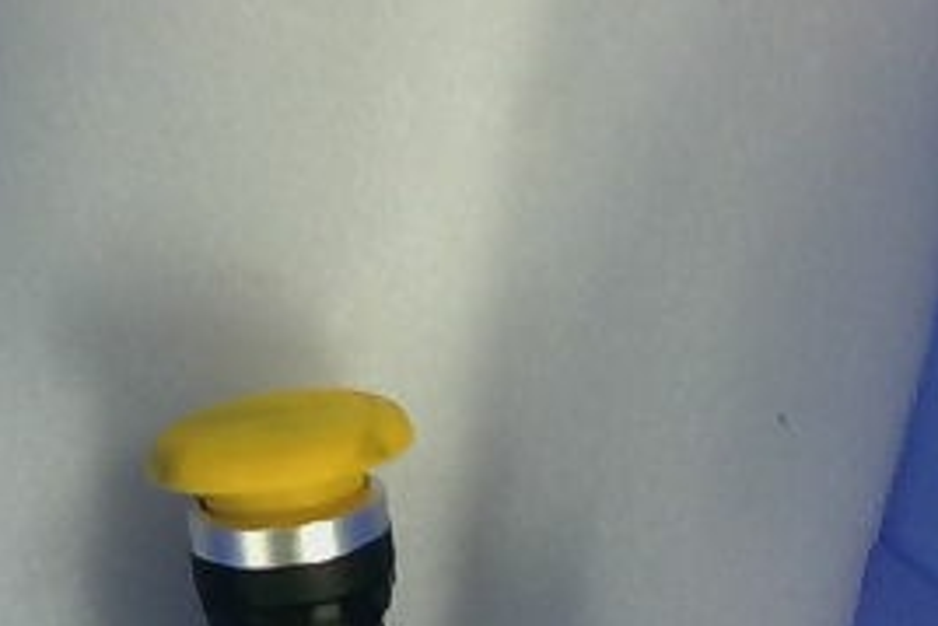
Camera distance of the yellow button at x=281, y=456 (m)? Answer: About 0.223 m.
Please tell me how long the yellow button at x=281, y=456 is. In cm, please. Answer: It's about 3.4 cm long.
